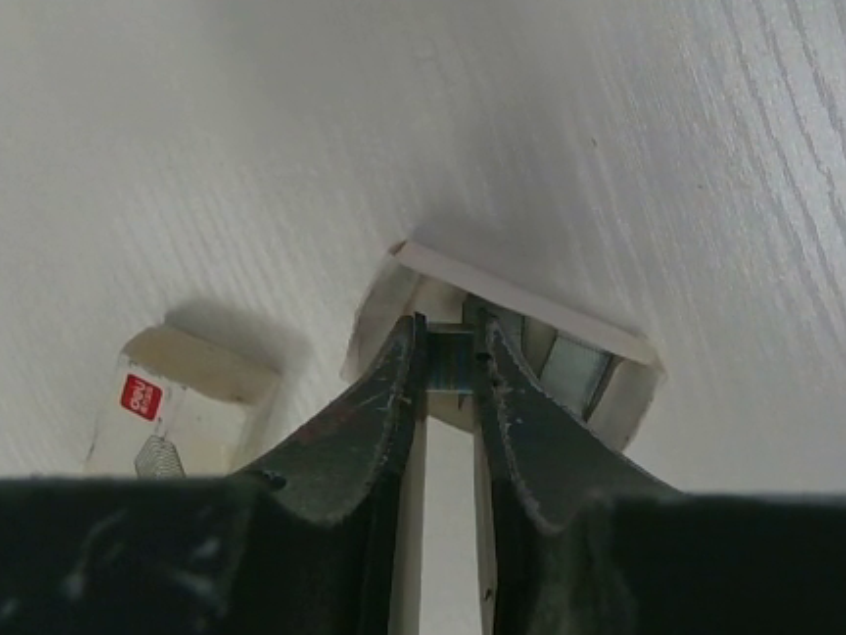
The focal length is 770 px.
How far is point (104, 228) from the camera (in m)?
0.168
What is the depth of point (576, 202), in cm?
15.0
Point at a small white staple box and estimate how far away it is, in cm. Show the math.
Pixel: (185, 412)
Opposite edges: (112, 395), (263, 438)
Size in the image = sqrt((263 - 112)**2 + (438 - 395)**2) = 157 px
Physical size ~ 3.2 cm
Depth = focal length * physical size / size in the image = 770 * 3.2 / 157 = 15.7 cm
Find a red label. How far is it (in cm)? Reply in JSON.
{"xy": [141, 396], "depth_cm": 15.7}
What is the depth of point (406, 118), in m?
0.151
